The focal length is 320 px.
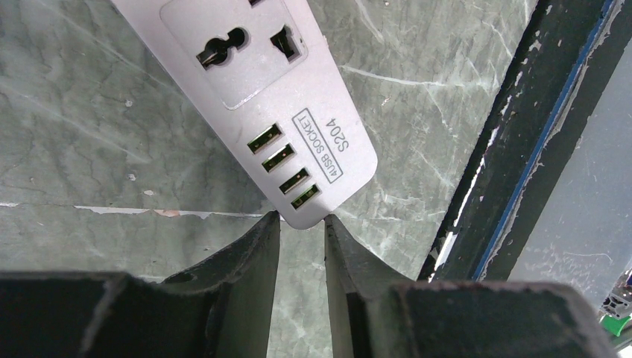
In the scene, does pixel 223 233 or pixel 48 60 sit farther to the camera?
pixel 223 233

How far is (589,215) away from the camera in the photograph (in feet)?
1.17

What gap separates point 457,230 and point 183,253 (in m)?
0.20

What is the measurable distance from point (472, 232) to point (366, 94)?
164 millimetres

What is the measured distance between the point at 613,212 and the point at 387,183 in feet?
1.25

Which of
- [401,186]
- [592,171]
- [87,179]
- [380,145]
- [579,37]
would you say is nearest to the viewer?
[87,179]

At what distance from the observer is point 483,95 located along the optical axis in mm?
205

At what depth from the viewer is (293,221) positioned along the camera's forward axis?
5.33 inches

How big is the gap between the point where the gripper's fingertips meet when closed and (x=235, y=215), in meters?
0.03

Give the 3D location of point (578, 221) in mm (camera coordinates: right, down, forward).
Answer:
(289, 44, 349)

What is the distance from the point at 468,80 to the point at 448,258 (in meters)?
0.14

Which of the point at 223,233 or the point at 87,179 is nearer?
the point at 87,179

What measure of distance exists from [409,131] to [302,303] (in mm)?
123

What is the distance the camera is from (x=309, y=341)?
219 mm

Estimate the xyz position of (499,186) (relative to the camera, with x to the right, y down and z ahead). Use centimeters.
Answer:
(14.6, 0.5, 25.3)

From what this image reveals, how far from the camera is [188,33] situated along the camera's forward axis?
92mm

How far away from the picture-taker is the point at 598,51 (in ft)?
0.78

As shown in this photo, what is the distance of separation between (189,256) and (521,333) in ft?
0.48

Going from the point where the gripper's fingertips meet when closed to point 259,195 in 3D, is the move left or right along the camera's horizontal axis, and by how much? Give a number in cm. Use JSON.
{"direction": "left", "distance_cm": 2.1}

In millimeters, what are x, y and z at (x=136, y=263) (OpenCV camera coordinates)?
(-79, 36, 141)

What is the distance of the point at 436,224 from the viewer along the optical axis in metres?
0.23

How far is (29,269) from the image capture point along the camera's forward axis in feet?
0.41

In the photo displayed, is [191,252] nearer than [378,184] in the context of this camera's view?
Yes

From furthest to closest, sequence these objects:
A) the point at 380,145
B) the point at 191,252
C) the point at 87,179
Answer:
the point at 380,145 → the point at 191,252 → the point at 87,179

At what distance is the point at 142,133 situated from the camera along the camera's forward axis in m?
0.12

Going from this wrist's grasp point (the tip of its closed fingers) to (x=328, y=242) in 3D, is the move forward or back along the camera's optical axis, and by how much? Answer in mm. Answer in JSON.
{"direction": "back", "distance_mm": 38}

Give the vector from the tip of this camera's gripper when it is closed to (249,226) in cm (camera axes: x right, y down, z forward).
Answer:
(-2.7, 0.5, 1.2)
